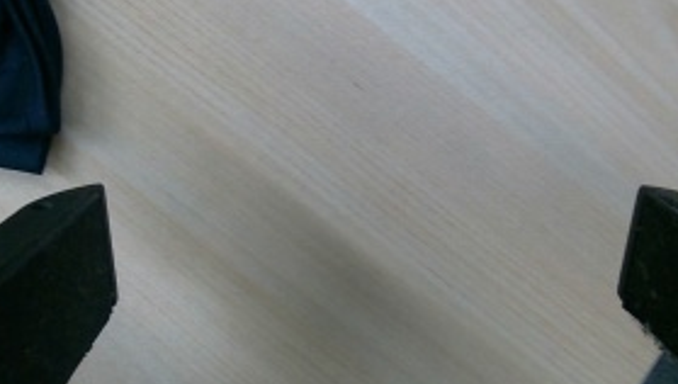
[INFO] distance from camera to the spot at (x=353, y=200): 6.0 inches.
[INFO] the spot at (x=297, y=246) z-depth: 5.9 inches.
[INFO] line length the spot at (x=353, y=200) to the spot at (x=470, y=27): 2.5 inches.
